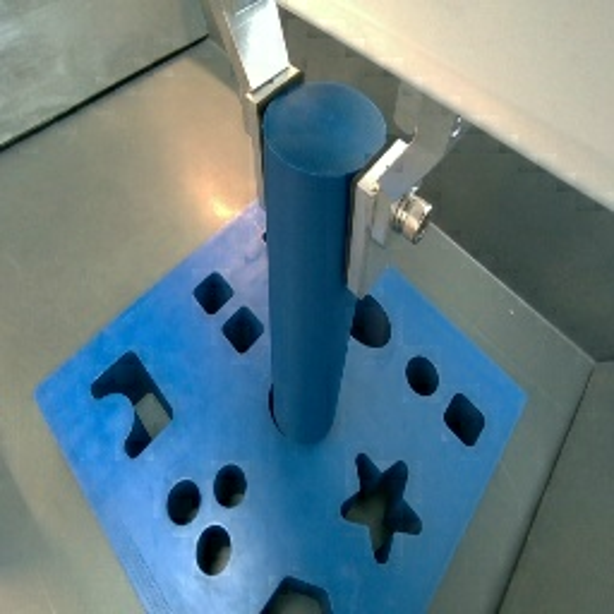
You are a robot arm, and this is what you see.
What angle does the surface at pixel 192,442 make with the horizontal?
1°

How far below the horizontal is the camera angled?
55°

